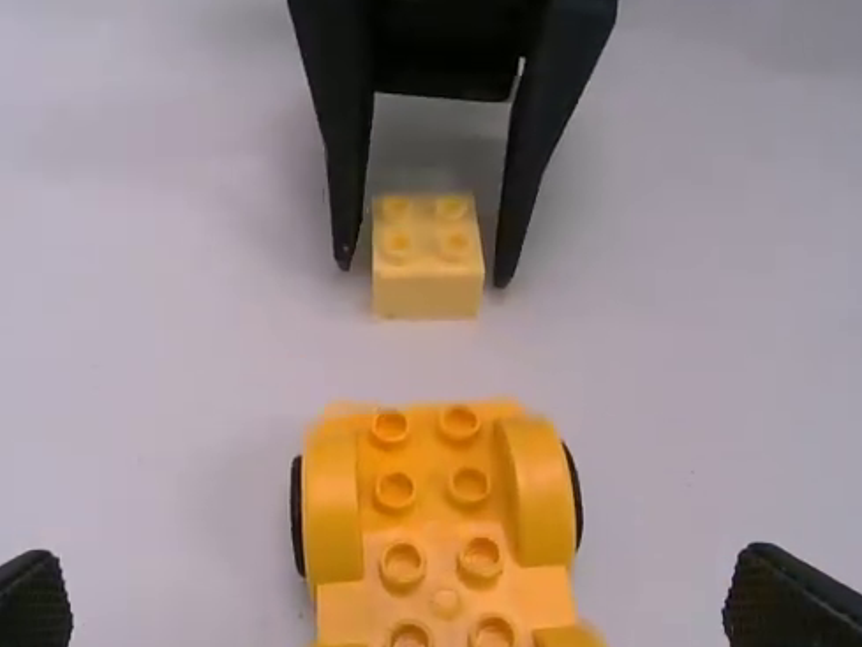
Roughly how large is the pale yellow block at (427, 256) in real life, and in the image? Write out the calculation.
Physical span ≈ 3.2 cm
Opposite edges: (372, 256), (482, 256)
Span in pixels = 482 - 372 = 110 px
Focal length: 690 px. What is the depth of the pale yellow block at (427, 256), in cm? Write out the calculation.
Distance = focal length × physical span / span in pixels = 690 × 3.2 / 110 = 20.1 cm
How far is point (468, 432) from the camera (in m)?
0.156
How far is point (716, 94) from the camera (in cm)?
29.1
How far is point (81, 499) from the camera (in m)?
0.172
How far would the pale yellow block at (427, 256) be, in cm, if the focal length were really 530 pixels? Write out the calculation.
Distance = focal length × physical span / span in pixels = 530 × 3.2 / 110 = 15.4 cm
